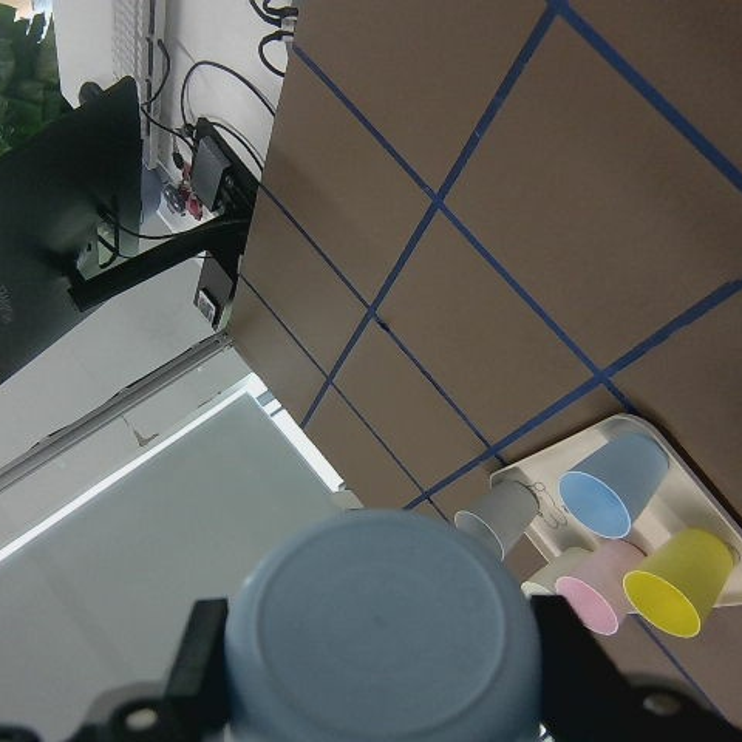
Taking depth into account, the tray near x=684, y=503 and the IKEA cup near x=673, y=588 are 9.1 cm apart.
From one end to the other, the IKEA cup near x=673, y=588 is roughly 10.0 cm.
